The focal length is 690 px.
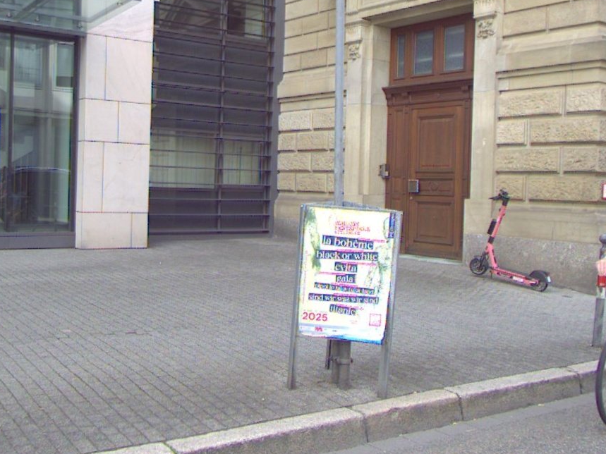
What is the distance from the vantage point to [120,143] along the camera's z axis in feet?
36.6

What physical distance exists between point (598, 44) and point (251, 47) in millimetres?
6411

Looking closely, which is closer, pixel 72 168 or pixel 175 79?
pixel 72 168

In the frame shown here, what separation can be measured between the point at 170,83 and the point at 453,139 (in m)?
5.14

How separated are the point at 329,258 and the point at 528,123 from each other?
21.9ft

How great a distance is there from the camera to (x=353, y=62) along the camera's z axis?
41.8 feet

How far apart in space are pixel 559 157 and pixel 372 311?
4.57 m

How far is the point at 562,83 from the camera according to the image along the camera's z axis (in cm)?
1032

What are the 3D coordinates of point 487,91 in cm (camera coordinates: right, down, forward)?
(270, -197, 1099)

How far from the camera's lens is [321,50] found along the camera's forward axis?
1349cm

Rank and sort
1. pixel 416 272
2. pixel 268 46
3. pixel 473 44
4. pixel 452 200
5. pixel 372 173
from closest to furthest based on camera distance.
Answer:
pixel 416 272
pixel 473 44
pixel 452 200
pixel 372 173
pixel 268 46

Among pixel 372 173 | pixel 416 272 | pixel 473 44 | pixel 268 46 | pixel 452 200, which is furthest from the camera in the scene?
pixel 268 46

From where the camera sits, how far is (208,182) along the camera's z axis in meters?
14.2

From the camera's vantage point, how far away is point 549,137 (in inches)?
411

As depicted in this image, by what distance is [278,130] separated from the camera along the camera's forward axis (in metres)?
14.3

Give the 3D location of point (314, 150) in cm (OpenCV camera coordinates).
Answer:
(18, -142, 1355)

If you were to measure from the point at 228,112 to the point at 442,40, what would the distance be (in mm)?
4163

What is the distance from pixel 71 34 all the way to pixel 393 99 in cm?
580

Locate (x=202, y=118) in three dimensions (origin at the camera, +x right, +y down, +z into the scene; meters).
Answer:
(-1.96, -2.04, 13.39)

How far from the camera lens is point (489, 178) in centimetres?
1106

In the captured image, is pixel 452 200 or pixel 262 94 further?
pixel 262 94

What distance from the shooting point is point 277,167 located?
14.3 meters
